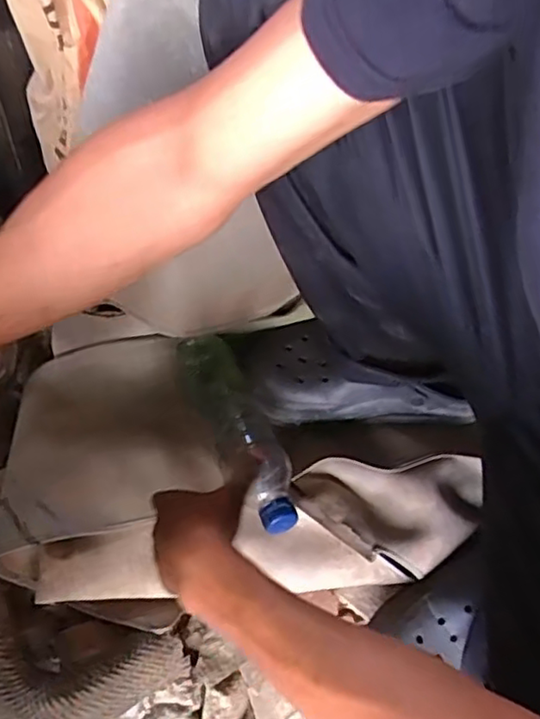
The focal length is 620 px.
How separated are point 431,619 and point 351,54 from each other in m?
0.486

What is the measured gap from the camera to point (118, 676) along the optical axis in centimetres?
54.7

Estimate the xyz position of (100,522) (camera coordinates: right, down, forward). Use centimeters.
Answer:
(-15.8, 15.2, 57.8)

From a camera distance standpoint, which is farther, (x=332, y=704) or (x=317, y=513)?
(x=317, y=513)

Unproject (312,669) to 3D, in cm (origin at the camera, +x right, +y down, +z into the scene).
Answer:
(2.3, 17.0, 33.6)

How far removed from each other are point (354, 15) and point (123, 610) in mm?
528

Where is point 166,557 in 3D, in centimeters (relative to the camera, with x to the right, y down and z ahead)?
(-7.4, 14.2, 44.4)

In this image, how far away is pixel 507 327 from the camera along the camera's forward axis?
43.0 centimetres

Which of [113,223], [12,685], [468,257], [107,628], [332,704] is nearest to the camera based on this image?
[332,704]

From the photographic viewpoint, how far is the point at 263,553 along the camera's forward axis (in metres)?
0.597

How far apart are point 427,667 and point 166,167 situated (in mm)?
307

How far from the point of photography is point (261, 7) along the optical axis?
32.6 centimetres

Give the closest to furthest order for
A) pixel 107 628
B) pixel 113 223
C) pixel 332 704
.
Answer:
pixel 332 704
pixel 113 223
pixel 107 628

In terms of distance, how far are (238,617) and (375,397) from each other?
12.68 inches

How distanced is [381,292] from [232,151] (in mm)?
229

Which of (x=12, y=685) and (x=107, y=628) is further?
(x=107, y=628)

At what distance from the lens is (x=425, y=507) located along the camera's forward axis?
613 millimetres

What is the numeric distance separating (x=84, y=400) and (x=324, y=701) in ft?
1.339

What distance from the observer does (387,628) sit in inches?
23.04

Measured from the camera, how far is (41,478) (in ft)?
1.928

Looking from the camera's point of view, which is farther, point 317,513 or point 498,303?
point 317,513

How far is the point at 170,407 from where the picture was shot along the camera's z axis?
2.148 feet

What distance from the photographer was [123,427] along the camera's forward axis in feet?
2.094
